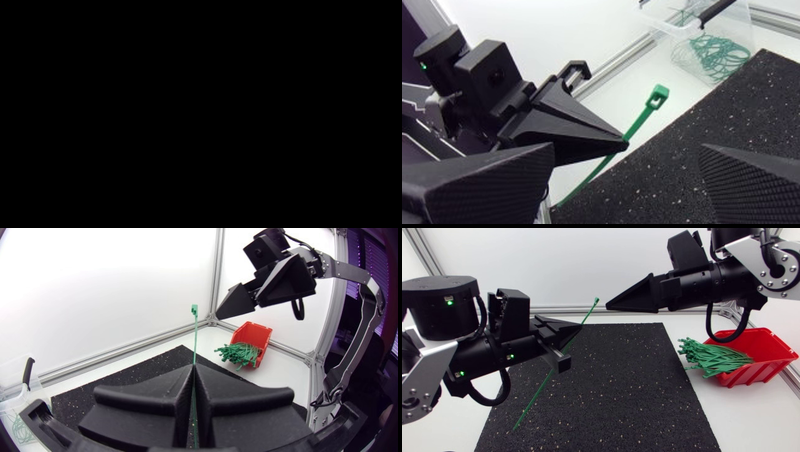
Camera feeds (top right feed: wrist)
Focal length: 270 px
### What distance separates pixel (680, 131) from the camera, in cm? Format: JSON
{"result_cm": 51.2}

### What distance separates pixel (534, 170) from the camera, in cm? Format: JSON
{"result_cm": 9.3}

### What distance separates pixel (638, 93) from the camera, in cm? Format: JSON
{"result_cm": 70.8}

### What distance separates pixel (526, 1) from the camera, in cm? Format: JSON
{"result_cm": 72.2}

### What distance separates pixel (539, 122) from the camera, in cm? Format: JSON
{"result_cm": 20.1}

